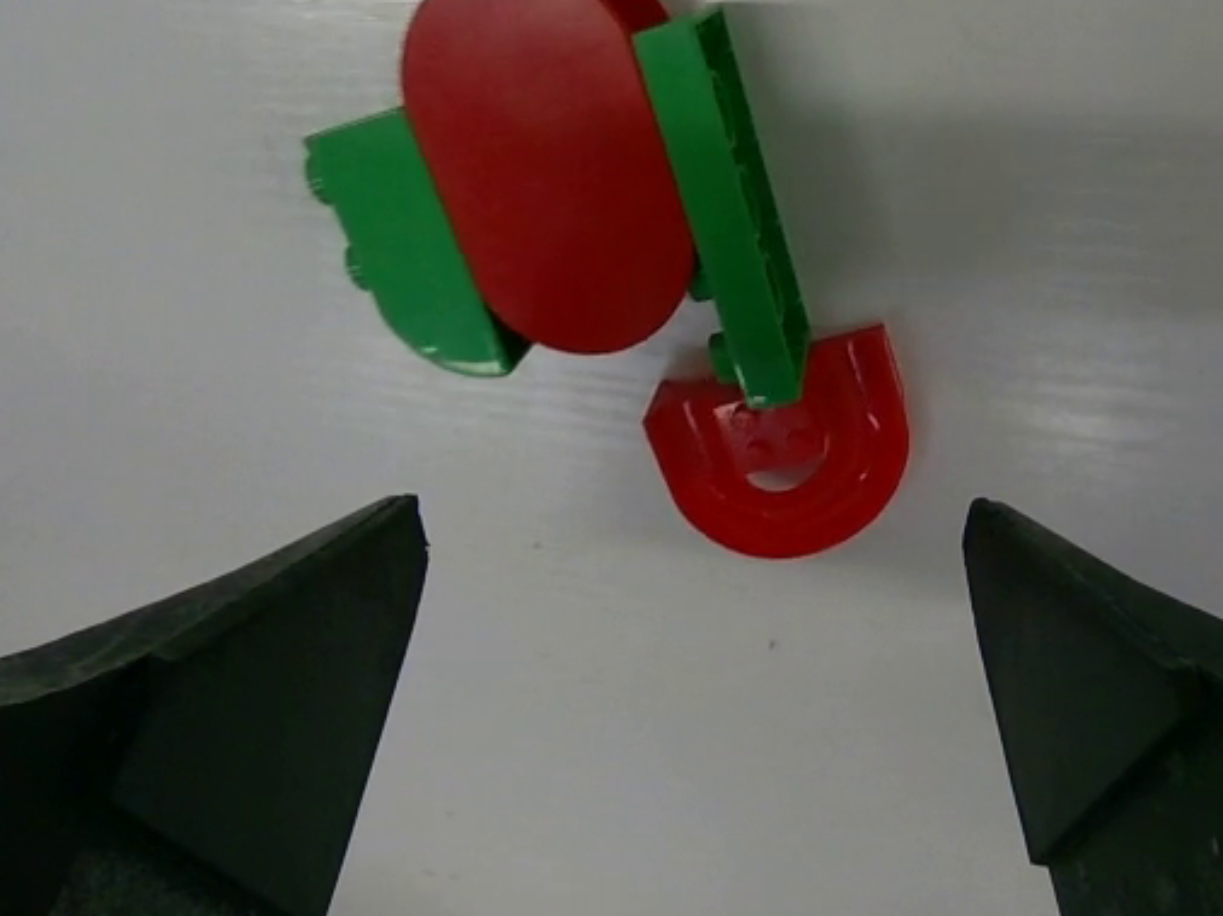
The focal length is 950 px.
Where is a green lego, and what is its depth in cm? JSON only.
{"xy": [371, 177], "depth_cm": 15.4}
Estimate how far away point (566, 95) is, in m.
0.14
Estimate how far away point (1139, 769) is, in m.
0.09
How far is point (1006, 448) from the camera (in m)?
0.19
